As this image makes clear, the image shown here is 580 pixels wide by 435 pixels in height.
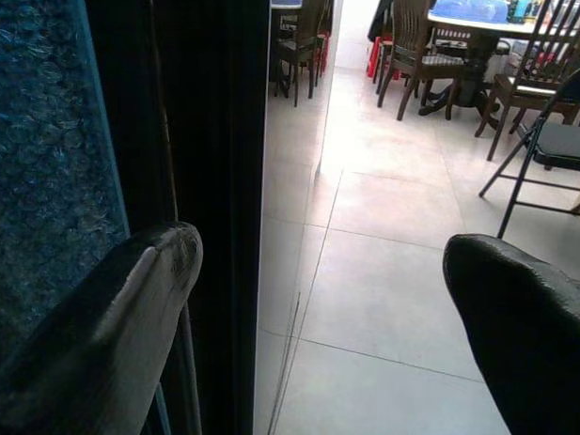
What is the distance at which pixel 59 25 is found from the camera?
0.169m

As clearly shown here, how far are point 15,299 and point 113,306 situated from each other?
254 mm

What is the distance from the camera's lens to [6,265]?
9.41 inches

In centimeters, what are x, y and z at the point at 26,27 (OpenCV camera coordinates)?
(-11.7, -8.4, 16.8)

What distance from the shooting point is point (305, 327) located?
108.3cm

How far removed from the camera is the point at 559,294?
67 mm

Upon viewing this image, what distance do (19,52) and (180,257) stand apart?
0.156 meters

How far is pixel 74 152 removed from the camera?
0.203 metres

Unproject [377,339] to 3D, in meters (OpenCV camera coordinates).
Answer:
(0.244, 0.342, 1.071)

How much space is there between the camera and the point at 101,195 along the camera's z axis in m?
0.222

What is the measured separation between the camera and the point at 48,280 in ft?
0.821

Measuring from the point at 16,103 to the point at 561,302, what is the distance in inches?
8.96

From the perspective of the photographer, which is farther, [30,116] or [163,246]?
[30,116]

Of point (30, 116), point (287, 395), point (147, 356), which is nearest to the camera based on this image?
point (147, 356)

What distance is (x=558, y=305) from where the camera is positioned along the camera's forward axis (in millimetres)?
66

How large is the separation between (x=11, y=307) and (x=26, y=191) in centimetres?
10.0

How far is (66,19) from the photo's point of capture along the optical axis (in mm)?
168

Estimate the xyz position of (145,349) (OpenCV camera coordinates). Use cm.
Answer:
(-2.6, 2.4, 6.7)

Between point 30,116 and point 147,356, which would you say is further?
point 30,116

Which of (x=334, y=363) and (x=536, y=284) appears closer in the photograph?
(x=536, y=284)

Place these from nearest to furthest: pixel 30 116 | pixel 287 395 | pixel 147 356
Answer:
pixel 147 356 → pixel 30 116 → pixel 287 395

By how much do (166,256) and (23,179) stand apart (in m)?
0.180

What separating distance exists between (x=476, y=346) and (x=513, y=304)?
0.061ft
